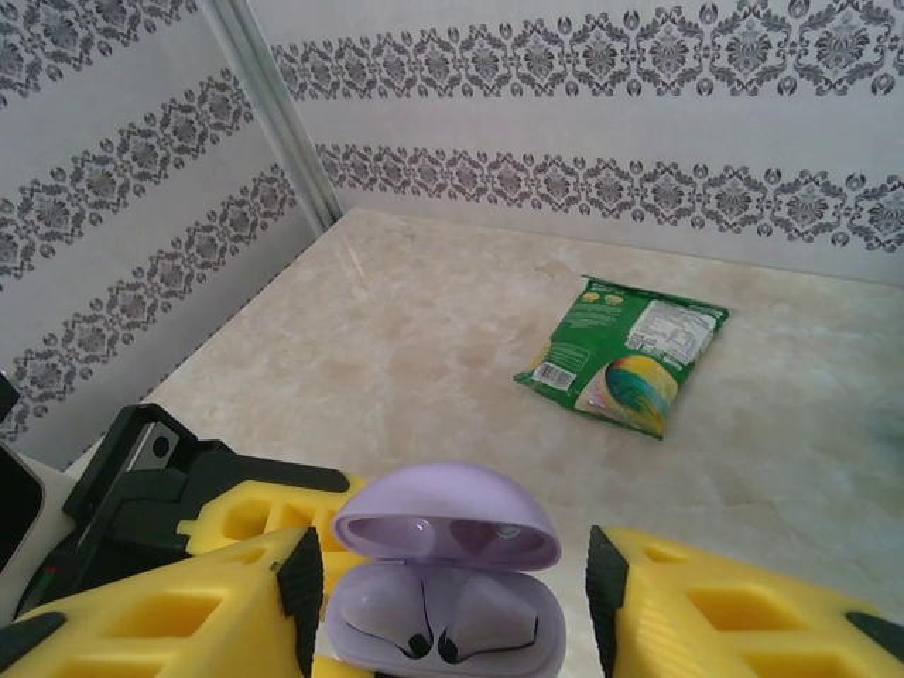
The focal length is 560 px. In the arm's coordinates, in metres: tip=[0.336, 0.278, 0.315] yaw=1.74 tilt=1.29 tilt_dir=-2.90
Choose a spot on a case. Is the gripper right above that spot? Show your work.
Case: at (445, 630)
Spot straight below the gripper: (483, 602)
Error right in the picture ≈ -0.009 m
Error up in the picture ≈ -0.004 m
Picture right, in the arm's axes = (cos(yaw), sin(yaw)) = (cos(1.74), sin(1.74)) = (-0.168, 0.986)
Picture up, in the arm's axes = (-sin(yaw), cos(yaw)) = (-0.986, -0.168)
Move = error right * picture right + error up * picture up = -0.009 * (-0.168, 0.986) + (-0.004) * (-0.986, -0.168) = (0.005, -0.008) m
Target = tip + move = (0.336, 0.278) + (0.005, -0.008) = (0.341, 0.270) m
Distance to move = sqrt(0.005^2 + (-0.008)^2) = 0.009 m
Lined up (within 0.02 m)? 0.009 < 0.02, so yes
